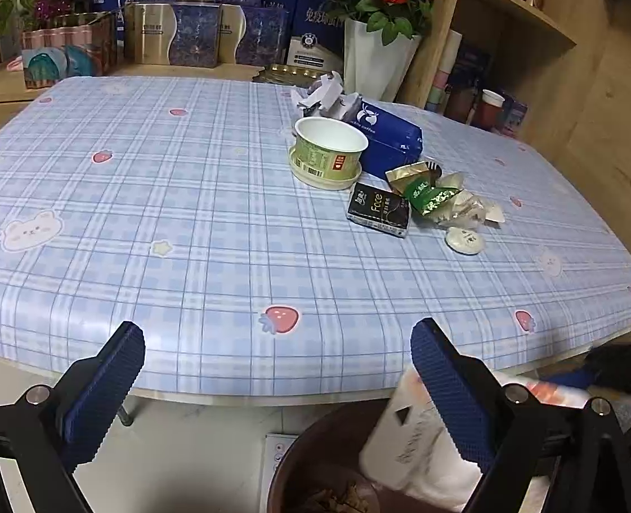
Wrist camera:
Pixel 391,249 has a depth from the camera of 34 cm.
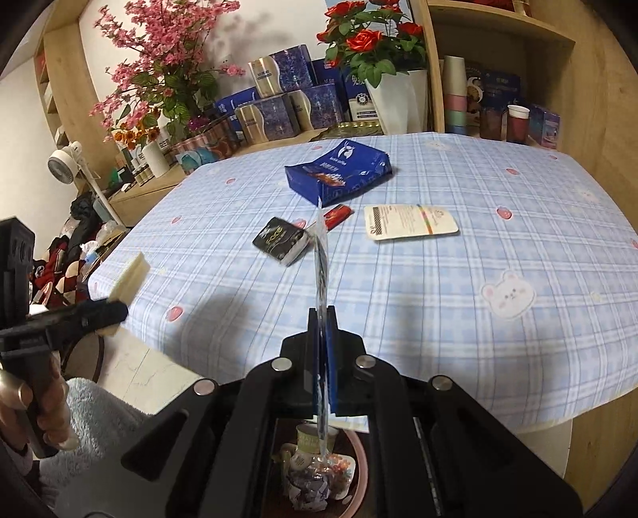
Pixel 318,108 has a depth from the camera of 74 cm.
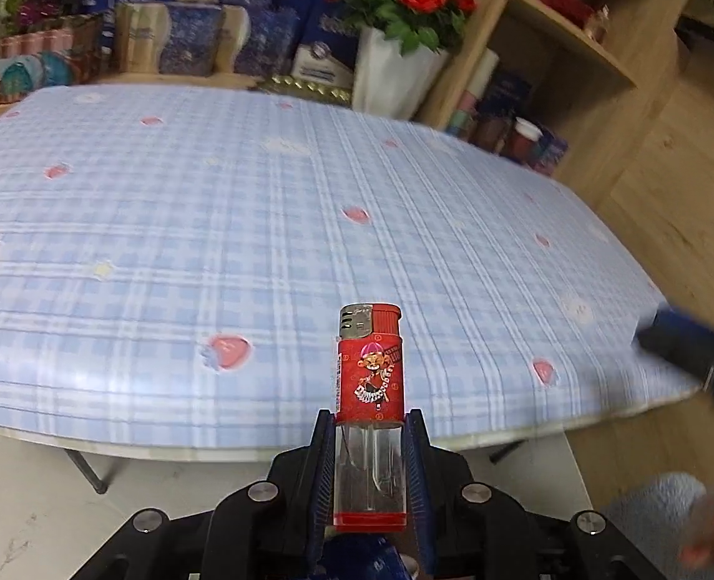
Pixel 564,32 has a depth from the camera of 59 cm.
